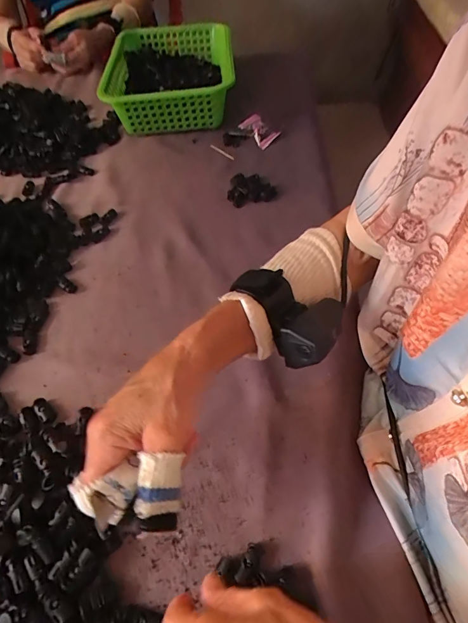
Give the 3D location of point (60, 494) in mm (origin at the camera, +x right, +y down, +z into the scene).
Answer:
(-142, 149, 308)

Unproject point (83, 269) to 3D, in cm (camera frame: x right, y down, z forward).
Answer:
(-19.2, -5.4, 48.2)

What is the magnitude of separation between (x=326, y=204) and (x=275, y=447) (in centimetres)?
38.8

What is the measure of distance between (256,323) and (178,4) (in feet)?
4.02

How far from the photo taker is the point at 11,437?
350 mm

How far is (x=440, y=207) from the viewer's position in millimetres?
251

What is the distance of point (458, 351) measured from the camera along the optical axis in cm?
24.9

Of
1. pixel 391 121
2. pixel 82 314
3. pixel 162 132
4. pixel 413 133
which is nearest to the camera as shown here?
pixel 413 133

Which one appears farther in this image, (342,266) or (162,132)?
(162,132)

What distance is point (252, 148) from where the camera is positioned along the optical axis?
0.64 m

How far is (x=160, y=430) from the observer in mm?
223

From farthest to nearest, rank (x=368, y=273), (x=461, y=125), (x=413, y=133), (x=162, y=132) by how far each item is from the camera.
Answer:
(x=162, y=132), (x=368, y=273), (x=413, y=133), (x=461, y=125)

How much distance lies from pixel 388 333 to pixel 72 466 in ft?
0.99

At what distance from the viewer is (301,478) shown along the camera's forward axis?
0.33 meters

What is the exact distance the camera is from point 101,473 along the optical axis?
0.22 meters

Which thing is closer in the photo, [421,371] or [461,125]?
[461,125]

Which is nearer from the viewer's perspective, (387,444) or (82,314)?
(387,444)

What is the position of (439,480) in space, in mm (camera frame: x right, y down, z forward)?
(135, 111, 248)

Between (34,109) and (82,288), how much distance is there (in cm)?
43.5

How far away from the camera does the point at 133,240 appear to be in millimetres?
512

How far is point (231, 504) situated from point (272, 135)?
1.843 ft

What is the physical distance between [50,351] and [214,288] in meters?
0.21

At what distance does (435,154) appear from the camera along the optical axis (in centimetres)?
23.0
